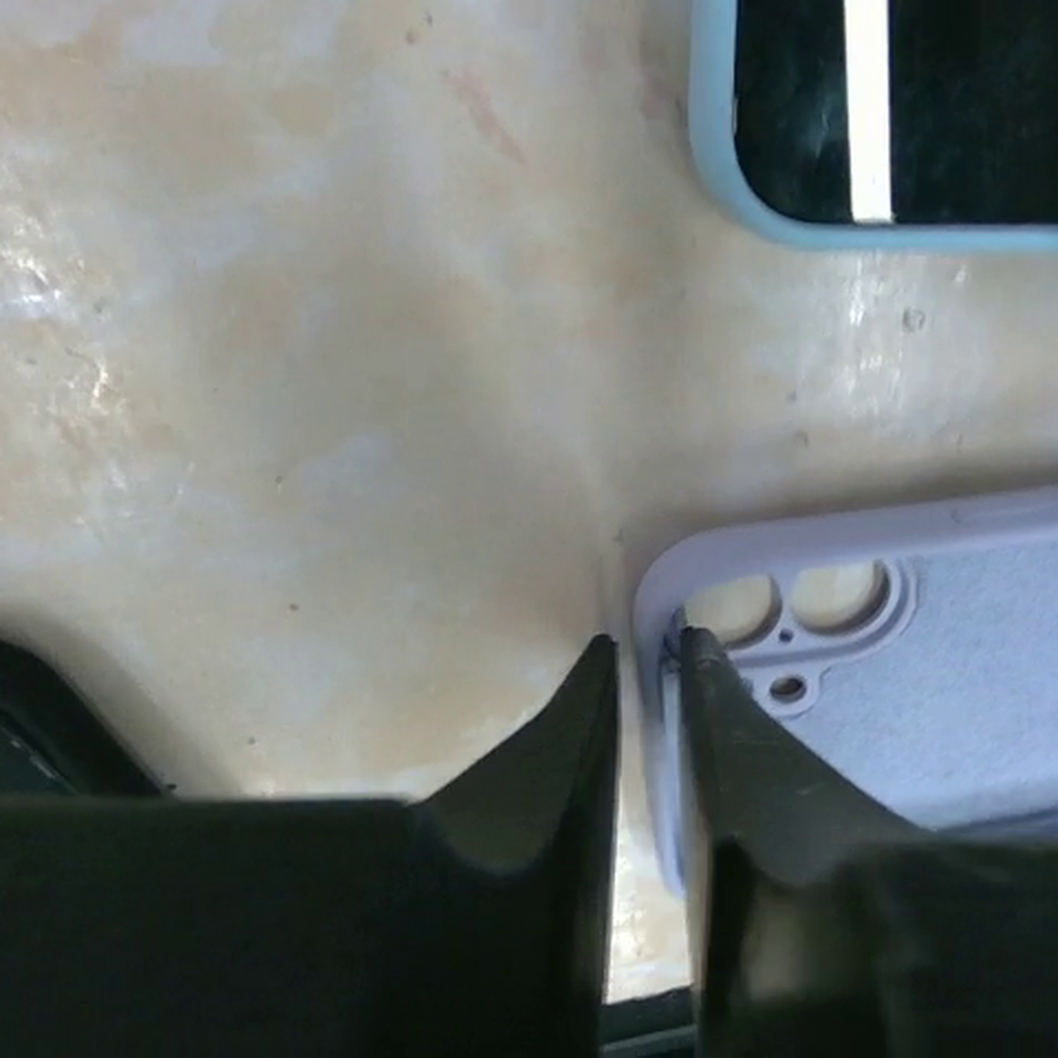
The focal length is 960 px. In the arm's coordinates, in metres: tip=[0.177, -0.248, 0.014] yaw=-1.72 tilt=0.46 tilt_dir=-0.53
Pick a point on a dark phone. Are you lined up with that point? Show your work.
Dark phone: at (931, 111)
Going straight down, the gripper lands at: (652, 652)
Offset right in the picture ≈ 0.030 m
Offset up in the picture ≈ 0.078 m
Picture right, in the arm's axes = (cos(yaw), sin(yaw)) = (cos(-1.72), sin(-1.72)) = (-0.149, -0.989)
Picture up, in the arm's axes = (-sin(yaw), cos(yaw)) = (0.989, -0.149)
Move = offset right × picture right + offset up × picture up = 0.030 × (-0.149, -0.989) + 0.078 × (0.989, -0.149) = (0.073, -0.041) m
New position = tip + move = (0.177, -0.248) + (0.073, -0.041) = (0.250, -0.289) m
Distance to move = √(0.073² + (-0.041)²) = 0.084 m
Lined up (within 0.02 m)? 0.084 ≥ 0.02, so no
